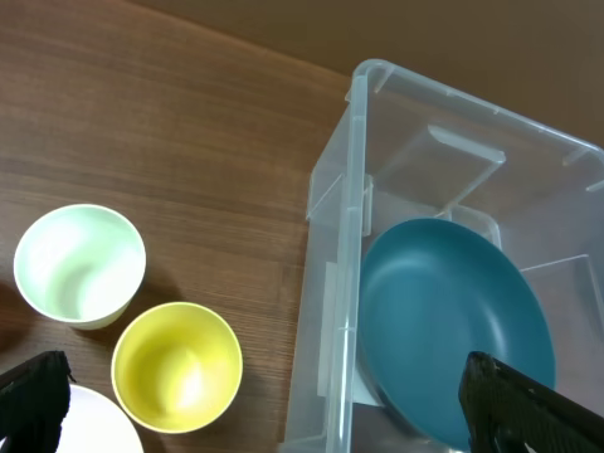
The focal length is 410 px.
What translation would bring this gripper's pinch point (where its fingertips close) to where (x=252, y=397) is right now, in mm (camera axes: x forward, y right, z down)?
(230, -31, 103)

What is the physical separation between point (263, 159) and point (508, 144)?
0.239 metres

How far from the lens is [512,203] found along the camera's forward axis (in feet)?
1.559

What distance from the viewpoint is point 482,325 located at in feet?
1.335

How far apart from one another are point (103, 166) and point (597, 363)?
459 millimetres

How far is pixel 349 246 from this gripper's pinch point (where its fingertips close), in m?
0.176

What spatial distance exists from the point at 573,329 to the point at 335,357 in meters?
0.266

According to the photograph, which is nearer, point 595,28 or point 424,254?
point 424,254

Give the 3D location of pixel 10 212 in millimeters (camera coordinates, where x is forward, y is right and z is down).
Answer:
(313, -237, -12)

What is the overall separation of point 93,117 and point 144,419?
284 millimetres

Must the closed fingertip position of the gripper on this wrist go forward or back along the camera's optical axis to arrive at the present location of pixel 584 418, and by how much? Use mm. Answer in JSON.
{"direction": "back", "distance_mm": 28}

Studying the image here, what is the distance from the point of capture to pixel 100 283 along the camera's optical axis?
312 millimetres

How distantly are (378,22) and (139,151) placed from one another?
30.2 centimetres

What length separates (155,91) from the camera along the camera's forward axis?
0.415 m

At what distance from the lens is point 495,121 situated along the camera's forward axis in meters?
0.385

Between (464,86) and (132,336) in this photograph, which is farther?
(464,86)

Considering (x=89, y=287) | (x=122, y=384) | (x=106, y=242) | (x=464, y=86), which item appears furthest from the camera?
(x=464, y=86)

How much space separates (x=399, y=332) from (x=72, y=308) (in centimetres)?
27.6

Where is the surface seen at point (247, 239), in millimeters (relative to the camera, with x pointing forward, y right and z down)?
(383, -52, 12)

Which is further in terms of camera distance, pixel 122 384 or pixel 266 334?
pixel 266 334

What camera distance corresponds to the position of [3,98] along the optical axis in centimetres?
35.0

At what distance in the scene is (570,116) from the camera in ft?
1.891

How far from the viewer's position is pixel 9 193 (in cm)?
31.8

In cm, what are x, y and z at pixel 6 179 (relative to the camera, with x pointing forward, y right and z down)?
(32.2, -24.8, -4.0)

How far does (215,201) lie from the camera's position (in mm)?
387

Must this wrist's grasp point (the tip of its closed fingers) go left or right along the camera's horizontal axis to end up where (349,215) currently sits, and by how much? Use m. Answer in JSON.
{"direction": "right", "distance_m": 0.039}

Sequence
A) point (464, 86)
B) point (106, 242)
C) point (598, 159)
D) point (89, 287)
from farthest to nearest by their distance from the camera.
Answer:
point (464, 86), point (598, 159), point (89, 287), point (106, 242)
